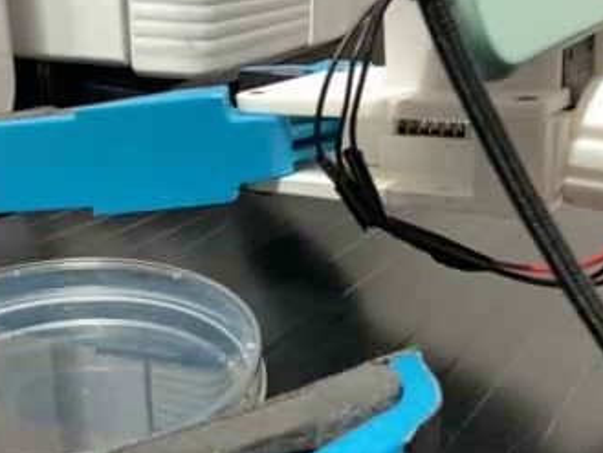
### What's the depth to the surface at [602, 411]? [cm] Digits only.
21.4

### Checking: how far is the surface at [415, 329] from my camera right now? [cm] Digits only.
25.3

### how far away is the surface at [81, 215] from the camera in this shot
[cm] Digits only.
33.6

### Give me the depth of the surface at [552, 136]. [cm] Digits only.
20.6

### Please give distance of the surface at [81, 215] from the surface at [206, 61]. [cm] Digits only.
10.2

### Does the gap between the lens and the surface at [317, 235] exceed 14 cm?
yes

